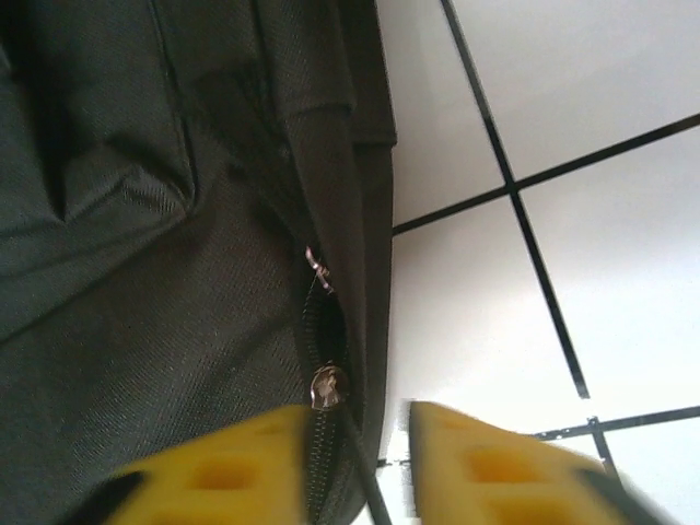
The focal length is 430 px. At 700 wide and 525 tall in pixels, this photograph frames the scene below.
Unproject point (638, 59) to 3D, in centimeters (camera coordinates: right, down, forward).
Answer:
(10.3, -7.4, 15.3)

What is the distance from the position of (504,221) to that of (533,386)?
0.224 feet

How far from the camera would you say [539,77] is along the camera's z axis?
16.4 centimetres

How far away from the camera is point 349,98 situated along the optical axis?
0.107 m

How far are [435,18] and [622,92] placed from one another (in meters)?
0.077

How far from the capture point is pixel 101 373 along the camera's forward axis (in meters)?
0.141

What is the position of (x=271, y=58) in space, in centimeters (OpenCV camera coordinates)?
(-1.9, -5.0, 10.3)

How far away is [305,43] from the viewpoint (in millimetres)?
101

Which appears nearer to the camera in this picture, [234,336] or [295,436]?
[295,436]

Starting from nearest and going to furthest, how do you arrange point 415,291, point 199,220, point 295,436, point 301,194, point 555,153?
1. point 295,436
2. point 301,194
3. point 199,220
4. point 555,153
5. point 415,291

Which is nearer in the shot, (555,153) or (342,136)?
(342,136)

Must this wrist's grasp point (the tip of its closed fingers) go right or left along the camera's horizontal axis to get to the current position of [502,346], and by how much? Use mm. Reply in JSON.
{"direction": "right", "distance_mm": 61}

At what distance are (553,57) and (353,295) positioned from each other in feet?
0.433

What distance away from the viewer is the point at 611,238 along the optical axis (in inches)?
6.33

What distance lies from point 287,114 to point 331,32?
0.080ft

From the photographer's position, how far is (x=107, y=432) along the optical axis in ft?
0.473

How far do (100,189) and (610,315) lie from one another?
0.598 ft

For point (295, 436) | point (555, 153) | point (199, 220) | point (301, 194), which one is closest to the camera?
point (295, 436)

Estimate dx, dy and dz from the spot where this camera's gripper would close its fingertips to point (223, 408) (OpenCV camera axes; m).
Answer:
(-0.037, 0.005, 0.026)

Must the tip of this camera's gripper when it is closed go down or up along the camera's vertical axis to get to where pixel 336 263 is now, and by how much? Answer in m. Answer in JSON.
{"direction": "up", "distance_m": 0.035}

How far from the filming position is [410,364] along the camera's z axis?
192 mm

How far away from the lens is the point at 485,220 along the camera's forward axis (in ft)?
0.577

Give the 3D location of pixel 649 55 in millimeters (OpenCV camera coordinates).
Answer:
(106, -75, 151)

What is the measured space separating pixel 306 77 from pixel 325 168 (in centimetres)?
2.5

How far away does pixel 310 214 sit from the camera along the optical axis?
0.096 m

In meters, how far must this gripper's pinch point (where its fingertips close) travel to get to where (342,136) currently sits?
0.067

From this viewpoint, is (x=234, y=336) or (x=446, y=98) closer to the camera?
(x=234, y=336)
